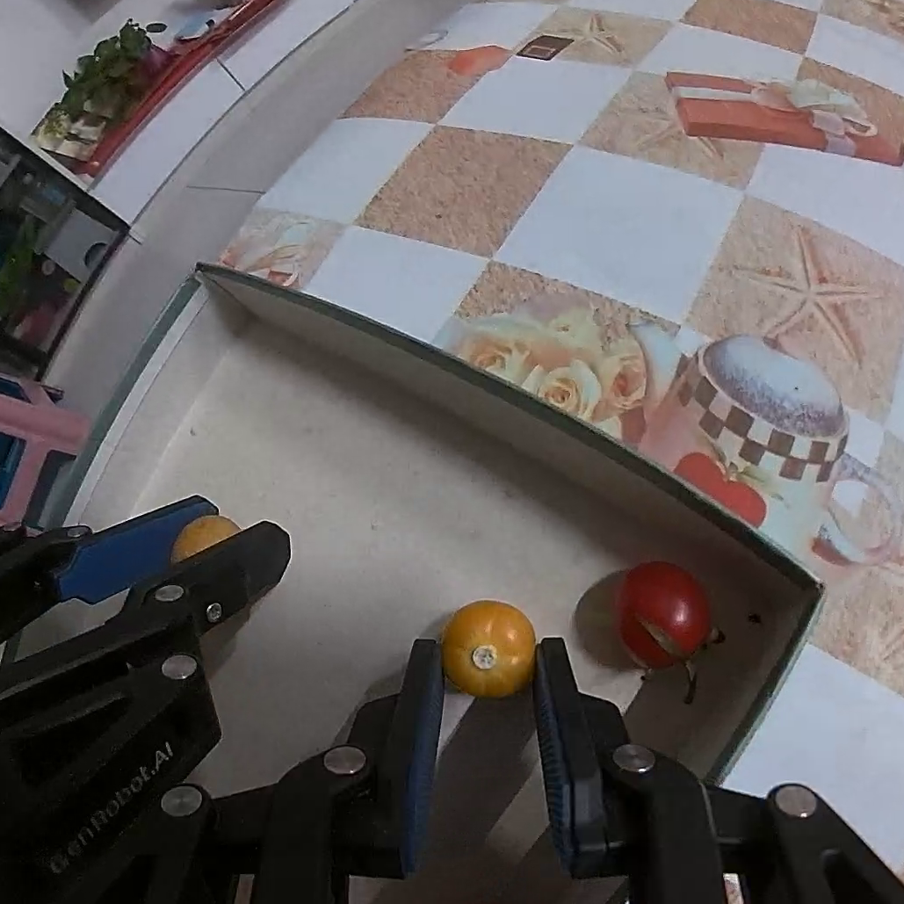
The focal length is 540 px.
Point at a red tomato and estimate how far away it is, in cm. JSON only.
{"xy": [663, 614], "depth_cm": 10.7}
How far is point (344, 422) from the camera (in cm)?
16.2
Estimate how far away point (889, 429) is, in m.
0.12
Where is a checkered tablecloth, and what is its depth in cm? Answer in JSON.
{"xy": [587, 186], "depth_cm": 16.1}
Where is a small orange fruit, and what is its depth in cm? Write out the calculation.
Position in the image: (488, 647)
Endpoints: (488, 600), (488, 697)
Span in the image = 697 - 600 = 97 px
True span ≈ 2.2 cm
Depth = focal length * true span / span in the image = 540 * 2.2 / 97 = 12.2 cm
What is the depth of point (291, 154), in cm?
108.2
